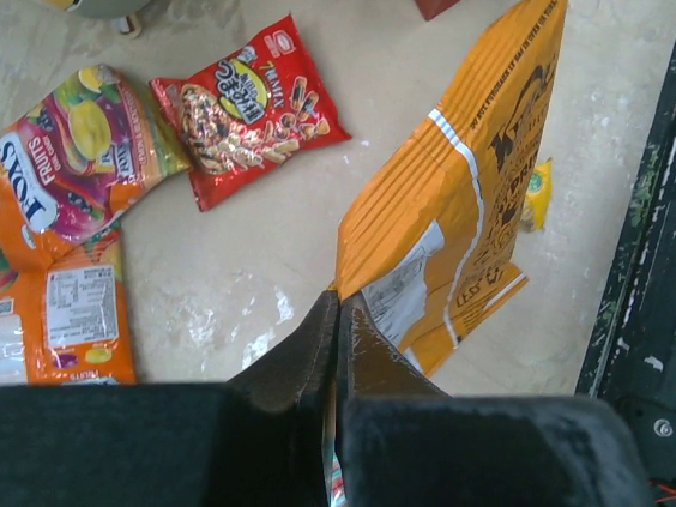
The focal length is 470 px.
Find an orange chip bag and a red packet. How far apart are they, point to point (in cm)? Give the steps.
Orange chip bag: at (78, 160), depth ≈ 36.6 cm
Red packet: at (259, 106), depth ≈ 37.5 cm
Difference in the image plane ≈ 14.9 cm
Depth difference = 37.5 − 36.6 = 0.9 cm
Distance = √(difference in the image plane² + depth difference²) = √(14.9² + 0.9²) = 14.9 cm
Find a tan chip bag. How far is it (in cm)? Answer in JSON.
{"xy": [427, 236], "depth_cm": 14.8}
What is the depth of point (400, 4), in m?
0.421
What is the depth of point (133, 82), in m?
0.417
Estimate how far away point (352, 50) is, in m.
0.417
